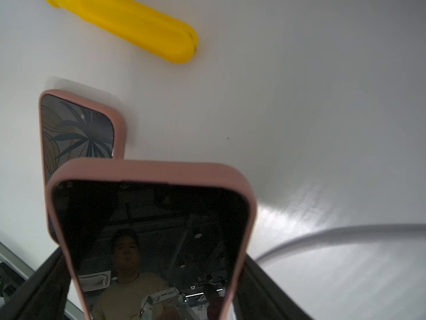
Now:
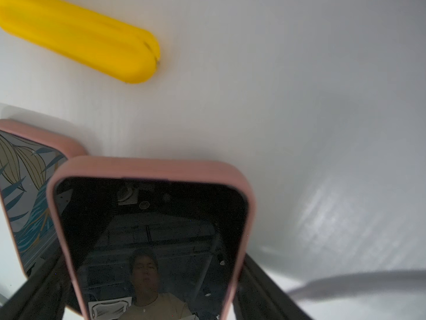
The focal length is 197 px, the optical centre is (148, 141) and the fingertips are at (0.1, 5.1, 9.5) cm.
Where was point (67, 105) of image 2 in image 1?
[114, 80]
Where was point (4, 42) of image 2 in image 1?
[71, 26]
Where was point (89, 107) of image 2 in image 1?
[133, 82]
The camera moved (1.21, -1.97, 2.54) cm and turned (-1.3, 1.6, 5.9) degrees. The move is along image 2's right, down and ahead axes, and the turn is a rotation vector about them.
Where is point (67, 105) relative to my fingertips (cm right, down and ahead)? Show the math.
In image 1: (114, 80)
Lens distortion: small
With the camera's turn undone = (114, 80) rotated by (1.3, -1.6, -5.9) degrees = (102, 79)
Shift in x = 102 - 67 = 35 px
Pixels from centre = 102 - 148 = -46 px
Depth = (focal length · move right - pixels from centre · move ahead) / shift = (197 · 1.21 - (-46) · 2.54) / 35 = (238.37 - (-116.84)) / 35 = 355.21 / 35 = 10.1 cm
Right of the camera ≈ -4.2 cm
Down from the camera ≈ -1.7 cm
From the fingertips = (right, down, depth) - fingertips = (-4.2, -1.7, 10.1) - (0.1, 5.1, 9.5) = (-4.3, -6.8, 0.6) cm
Between the fingers? no
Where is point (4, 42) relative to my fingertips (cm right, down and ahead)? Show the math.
In image 1: (71, 26)
Lens distortion: small
With the camera's turn undone = (71, 26) rotated by (1.3, -1.6, -5.9) degrees = (52, 28)
Shift in x = 52 - 4 = 48 px
Pixels from centre = 52 - 148 = -96 px
Depth = (focal length · move right - pixels from centre · move ahead) / shift = (197 · 1.21 - (-96) · 2.54) / 48 = (238.37 - (-243.84)) / 48 = 482.21 / 48 = 10.0 cm
Right of the camera ≈ -7.3 cm
Down from the camera ≈ -4.7 cm
From the fingertips = (right, down, depth) - fingertips = (-7.3, -4.7, 10.0) - (0.1, 5.1, 9.5) = (-7.4, -9.8, 0.5) cm
Between the fingers? no
